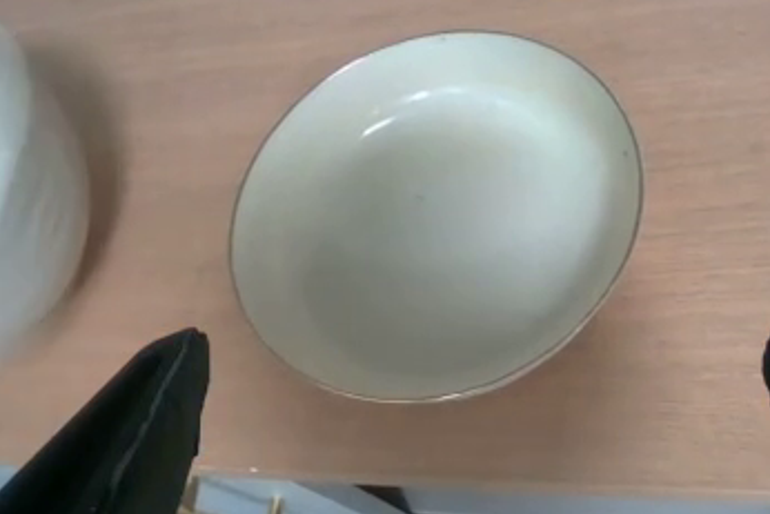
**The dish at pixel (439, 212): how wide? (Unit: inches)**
5.6

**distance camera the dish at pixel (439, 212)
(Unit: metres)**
0.265

